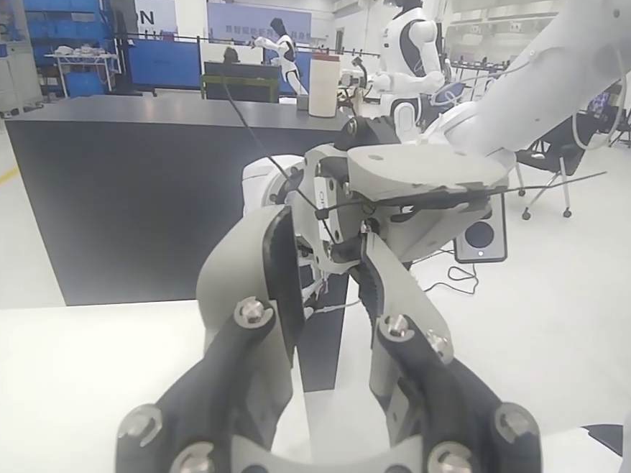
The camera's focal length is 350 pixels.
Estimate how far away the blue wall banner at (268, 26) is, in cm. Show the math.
True size ≈ 183.8 cm
Edge pixels: (208, 19), (310, 31)
Size in pixels = sqrt((310 - 208)^2 + (31 - 19)^2) = 103 px
Depth = focal length * true size / size in pixels = 350 * 183.8 / 103 = 624.6 cm
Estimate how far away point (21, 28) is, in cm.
432.7
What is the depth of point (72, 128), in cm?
66.7
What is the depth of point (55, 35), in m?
4.750
